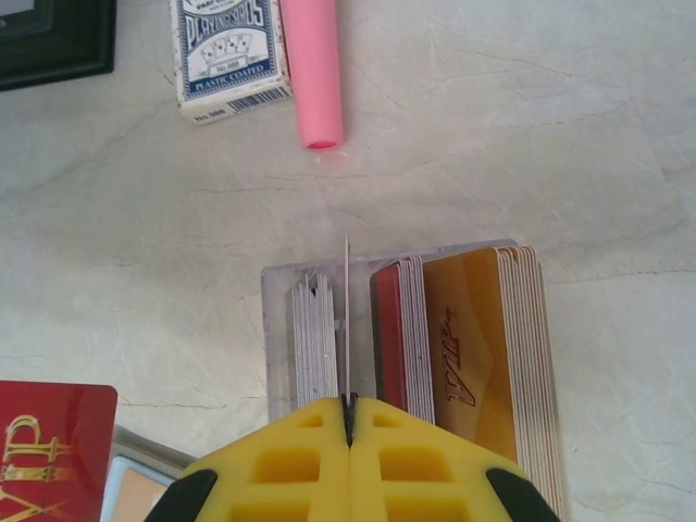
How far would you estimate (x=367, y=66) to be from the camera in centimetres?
22.6

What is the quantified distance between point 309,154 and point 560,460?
0.177 metres

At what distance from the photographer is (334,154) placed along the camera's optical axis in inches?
8.89

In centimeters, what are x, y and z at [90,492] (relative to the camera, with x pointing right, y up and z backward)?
(-6.4, -5.9, -10.8)

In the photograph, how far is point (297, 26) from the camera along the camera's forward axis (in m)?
0.208

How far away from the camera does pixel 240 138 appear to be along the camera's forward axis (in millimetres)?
241

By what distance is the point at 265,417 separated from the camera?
0.727 ft

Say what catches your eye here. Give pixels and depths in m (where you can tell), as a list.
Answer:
- clear rack [276,285]
- red card [54,445]: 0.108 m

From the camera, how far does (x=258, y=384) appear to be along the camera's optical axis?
0.736 feet

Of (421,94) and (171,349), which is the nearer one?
(421,94)

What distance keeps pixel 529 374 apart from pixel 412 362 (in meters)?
0.035

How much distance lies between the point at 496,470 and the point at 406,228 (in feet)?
0.519

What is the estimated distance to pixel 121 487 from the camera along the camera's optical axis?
22.9 cm

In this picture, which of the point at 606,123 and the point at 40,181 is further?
the point at 40,181

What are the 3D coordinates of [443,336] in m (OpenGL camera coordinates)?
(0.036, -0.027, -0.154)

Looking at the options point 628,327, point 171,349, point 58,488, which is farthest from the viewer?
point 171,349

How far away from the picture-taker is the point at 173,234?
246mm
